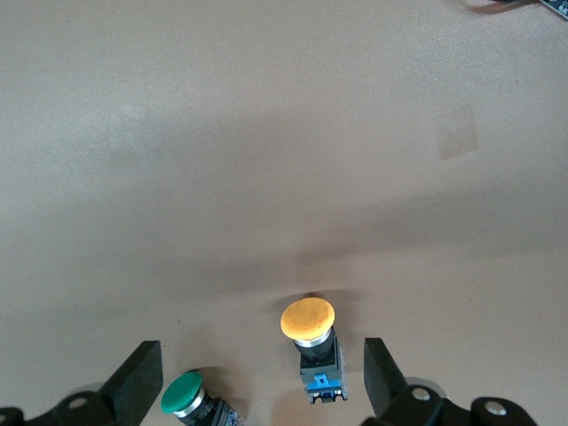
### What's the sideways direction that gets the gripper clear of the green cap at (178, 397)?
right

### Does the claw lie to the left of the yellow cap at (306, 319) here? True or false?
True.

### Relative to the photo, should the yellow cap at (306, 319) be pushed down or up so it arrives at the green cap at (178, 397)?
down

